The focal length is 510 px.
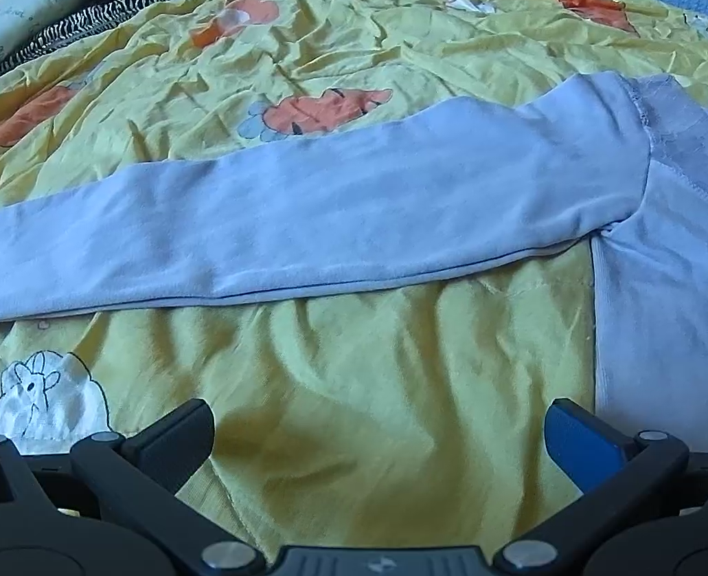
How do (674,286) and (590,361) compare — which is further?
(674,286)

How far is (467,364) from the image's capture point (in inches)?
6.74

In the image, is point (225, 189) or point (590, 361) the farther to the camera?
point (225, 189)

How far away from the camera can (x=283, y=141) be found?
10.58 inches

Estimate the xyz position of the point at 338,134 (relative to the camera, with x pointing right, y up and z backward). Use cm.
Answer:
(-0.9, 8.4, -27.3)

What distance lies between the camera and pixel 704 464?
79 millimetres

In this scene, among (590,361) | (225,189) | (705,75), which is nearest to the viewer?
(590,361)

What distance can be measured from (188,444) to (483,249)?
5.29 inches

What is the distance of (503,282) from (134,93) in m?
0.289

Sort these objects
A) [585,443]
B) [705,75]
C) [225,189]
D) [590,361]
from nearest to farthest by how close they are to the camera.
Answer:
[585,443] < [590,361] < [225,189] < [705,75]

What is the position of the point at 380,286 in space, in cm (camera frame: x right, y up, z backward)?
(1.0, 0.0, -19.5)

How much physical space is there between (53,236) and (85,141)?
8.8 cm

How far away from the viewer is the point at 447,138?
26.0 centimetres

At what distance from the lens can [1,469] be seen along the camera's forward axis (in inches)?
2.95

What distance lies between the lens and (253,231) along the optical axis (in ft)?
0.725

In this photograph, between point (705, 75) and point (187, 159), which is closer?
point (187, 159)

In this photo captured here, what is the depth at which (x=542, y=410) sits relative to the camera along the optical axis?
156 millimetres

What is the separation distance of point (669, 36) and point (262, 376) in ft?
1.767

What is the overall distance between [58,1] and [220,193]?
0.674 m

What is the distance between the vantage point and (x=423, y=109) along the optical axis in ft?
0.911

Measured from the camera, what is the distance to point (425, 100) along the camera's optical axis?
0.300 m

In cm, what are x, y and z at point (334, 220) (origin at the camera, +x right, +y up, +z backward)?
(-0.9, 2.9, -22.1)

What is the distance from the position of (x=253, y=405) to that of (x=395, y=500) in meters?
0.056
